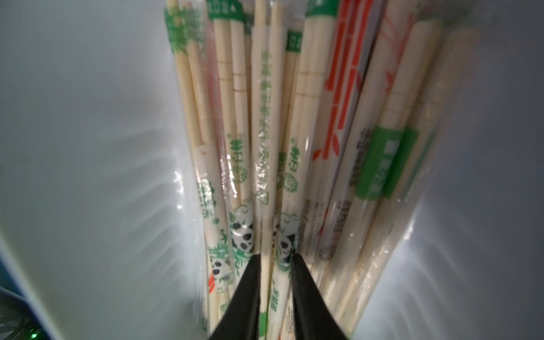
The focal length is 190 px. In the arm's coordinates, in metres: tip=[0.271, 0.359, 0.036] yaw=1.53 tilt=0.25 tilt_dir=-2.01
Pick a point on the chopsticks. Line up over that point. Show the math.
Chopsticks: at (265, 133)
Where the gripper would land: (272, 272)
Gap right in the picture ≈ -0.004 m
Gap up in the picture ≈ 0.065 m
Picture right, in the arm's axes = (cos(yaw), sin(yaw)) = (cos(1.53), sin(1.53)) = (0.041, 0.999)
Picture up, in the arm's axes = (-sin(yaw), cos(yaw)) = (-0.999, 0.041)
Move = gap right * picture right + gap up * picture up = -0.004 * (0.041, 0.999) + 0.065 * (-0.999, 0.041) = (-0.065, -0.001) m
New position = tip + move = (0.271, 0.359) + (-0.065, -0.001) = (0.206, 0.358) m
Distance to move = sqrt((-0.065)^2 + (-0.001)^2) = 0.065 m
Already lined up (within 0.02 m)? 0.065 >= 0.02, so no
